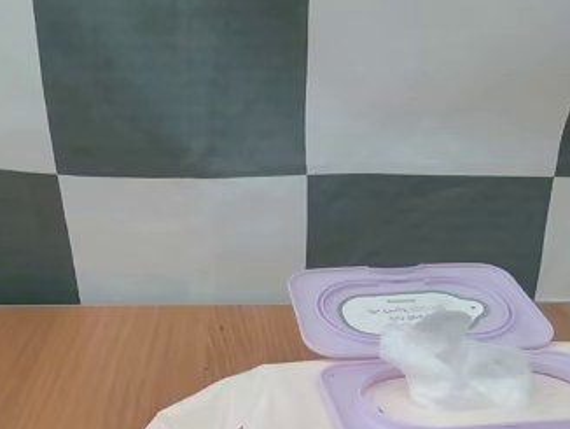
[request] depth of the spot at pixel (467, 11)
[reply] about 38.8 centimetres
[request] How far is it from the spot at pixel (147, 91) over to the spot at pixel (252, 261)?
[reply] about 12.8 centimetres
[request] Is it the spot at pixel (95, 363) or the spot at pixel (252, 261) that's farther from the camera?
[reply] the spot at pixel (252, 261)
[request] What's the range from the camera to the spot at pixel (147, 91)?
[reply] about 40.3 centimetres
